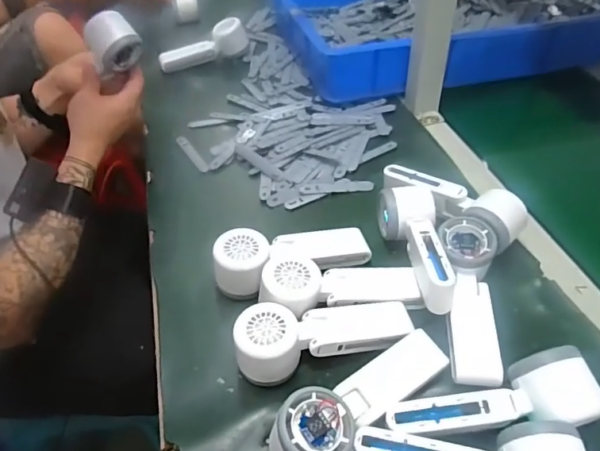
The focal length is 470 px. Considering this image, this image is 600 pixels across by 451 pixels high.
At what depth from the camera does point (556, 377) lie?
0.368 meters

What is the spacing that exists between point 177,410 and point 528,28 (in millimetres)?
733

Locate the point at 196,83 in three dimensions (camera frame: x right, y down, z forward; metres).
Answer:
(-0.184, -0.252, 0.842)

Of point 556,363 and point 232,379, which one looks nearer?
point 556,363

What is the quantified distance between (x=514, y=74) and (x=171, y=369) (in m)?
0.733

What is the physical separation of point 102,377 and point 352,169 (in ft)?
1.596

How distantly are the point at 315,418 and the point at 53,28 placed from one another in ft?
2.666

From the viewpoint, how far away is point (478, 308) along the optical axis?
44.1 centimetres

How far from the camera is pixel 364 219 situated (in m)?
0.578

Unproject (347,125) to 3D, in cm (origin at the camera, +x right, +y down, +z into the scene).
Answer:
(7.0, -14.9, 70.5)

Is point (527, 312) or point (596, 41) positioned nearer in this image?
point (527, 312)

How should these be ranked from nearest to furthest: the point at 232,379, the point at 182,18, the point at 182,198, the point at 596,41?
1. the point at 232,379
2. the point at 182,198
3. the point at 596,41
4. the point at 182,18

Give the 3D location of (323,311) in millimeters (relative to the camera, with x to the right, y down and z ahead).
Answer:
(22, 82, 449)

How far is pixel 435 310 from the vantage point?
0.441 metres

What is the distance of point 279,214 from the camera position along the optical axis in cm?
58.6

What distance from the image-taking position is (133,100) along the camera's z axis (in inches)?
24.54

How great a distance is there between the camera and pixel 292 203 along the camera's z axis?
0.595 meters

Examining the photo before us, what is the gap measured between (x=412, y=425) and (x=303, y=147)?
41.0cm

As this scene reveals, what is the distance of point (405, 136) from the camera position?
681mm

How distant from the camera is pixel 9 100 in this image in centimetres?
72.0

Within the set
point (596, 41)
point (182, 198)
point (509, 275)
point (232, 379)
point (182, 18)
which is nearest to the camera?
point (232, 379)

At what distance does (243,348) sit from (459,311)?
20.1cm

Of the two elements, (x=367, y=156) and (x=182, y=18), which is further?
(x=182, y=18)
